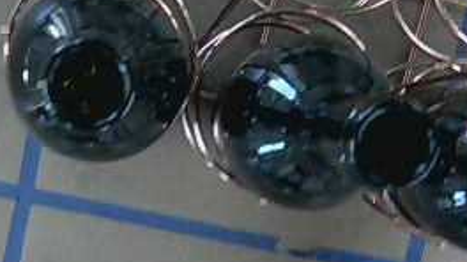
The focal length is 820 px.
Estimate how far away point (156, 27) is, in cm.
31.3
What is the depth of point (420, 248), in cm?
49.8
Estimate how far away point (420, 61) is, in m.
0.478
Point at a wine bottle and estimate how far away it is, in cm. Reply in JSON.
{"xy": [98, 57], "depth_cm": 22.2}
